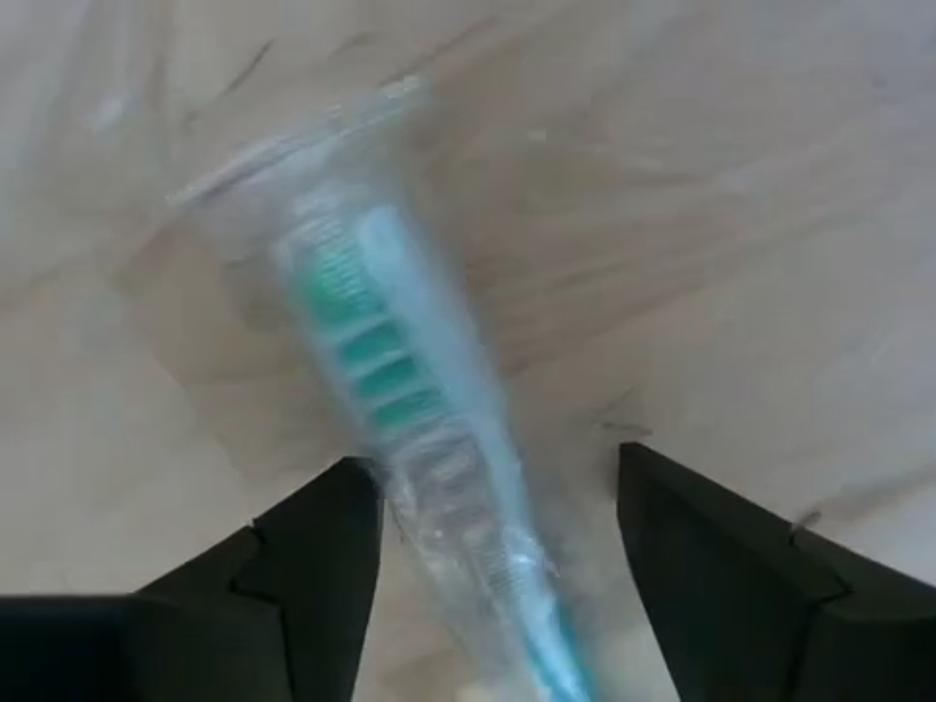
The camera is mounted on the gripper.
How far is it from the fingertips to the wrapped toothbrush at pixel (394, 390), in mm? Looks like 23mm.
